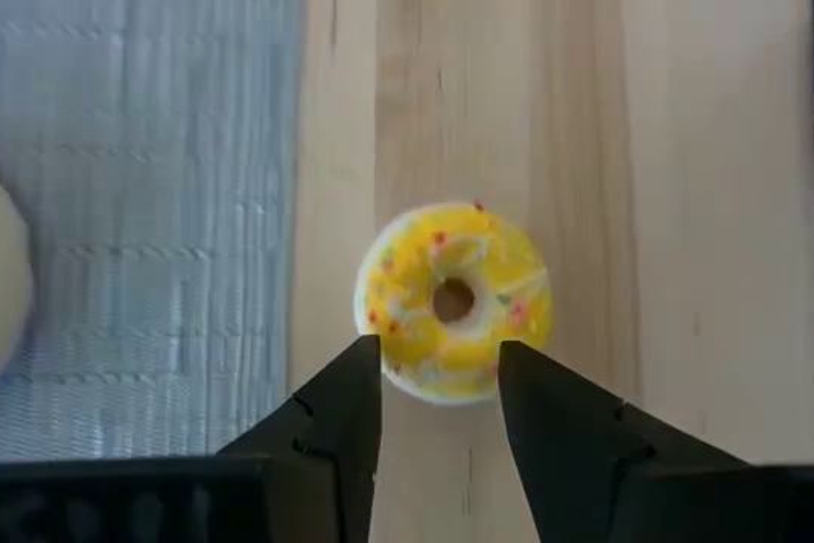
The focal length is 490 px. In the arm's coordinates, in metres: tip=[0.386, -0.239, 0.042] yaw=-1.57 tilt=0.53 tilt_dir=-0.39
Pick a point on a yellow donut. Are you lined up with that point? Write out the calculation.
Yellow donut: pixel (448, 245)
Where the gripper would land: (438, 359)
Offset right in the picture ≈ 0.002 m
Offset up in the picture ≈ 0.027 m
Picture right, in the arm's axes = (cos(yaw), sin(yaw)) = (cos(-1.57), sin(-1.57)) = (0.001, -1.000)
Picture up, in the arm's axes = (-sin(yaw), cos(yaw)) = (1.000, 0.001)
Move = offset right × picture right + offset up × picture up = 0.002 × (0.001, -1.000) + 0.027 × (1.000, 0.001) = (0.027, -0.002) m
Target = tip + move = (0.386, -0.239) + (0.027, -0.002) = (0.413, -0.241) m
Length of the move = √(0.027² + (-0.002)²) = 0.027 m
Lined up (within 0.02 m)? 0.027 ≥ 0.02, so no
